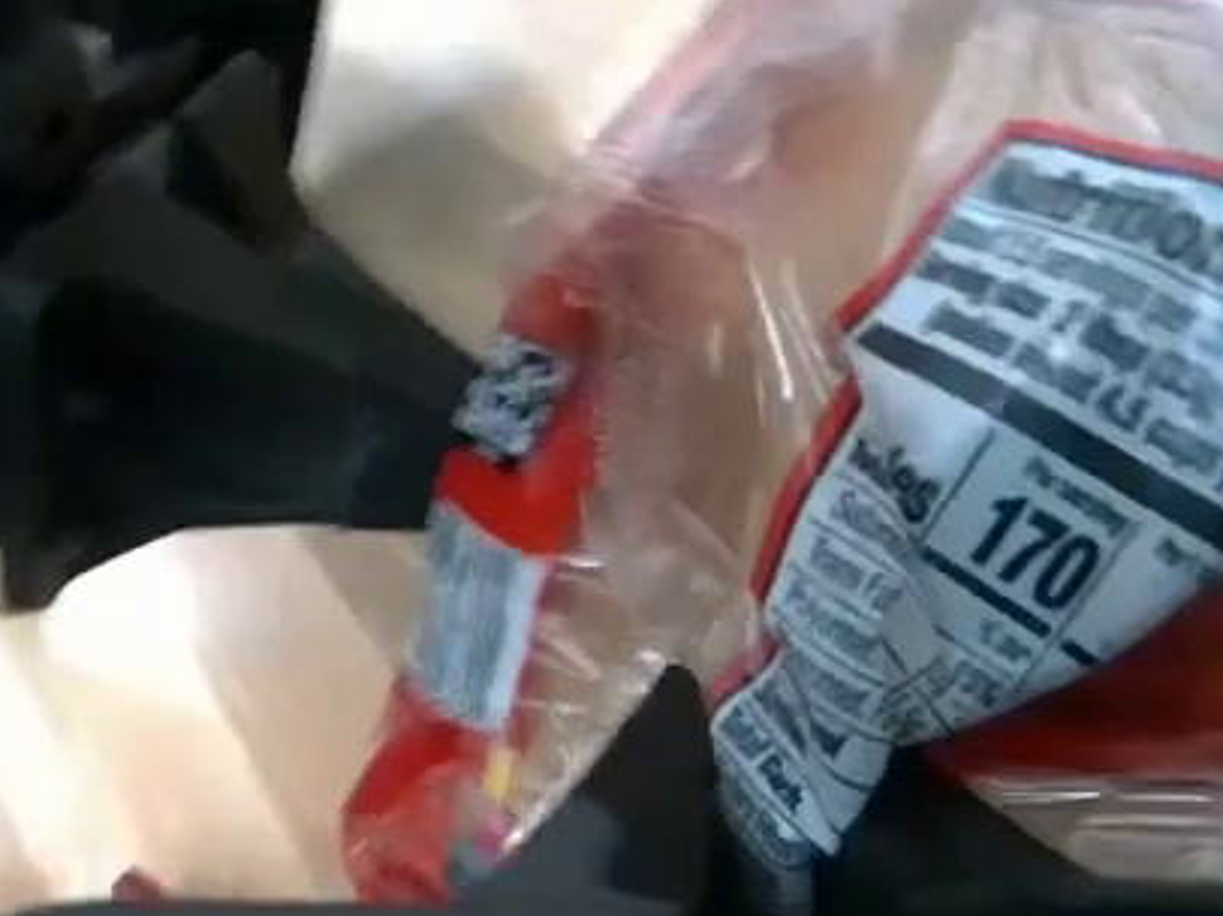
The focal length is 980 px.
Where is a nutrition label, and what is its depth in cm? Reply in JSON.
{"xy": [1149, 341], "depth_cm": 8.4}
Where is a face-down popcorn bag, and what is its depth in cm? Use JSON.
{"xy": [1034, 269], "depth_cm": 9.1}
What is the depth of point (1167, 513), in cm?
8.2
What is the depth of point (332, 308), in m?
0.137
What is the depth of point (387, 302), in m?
0.146
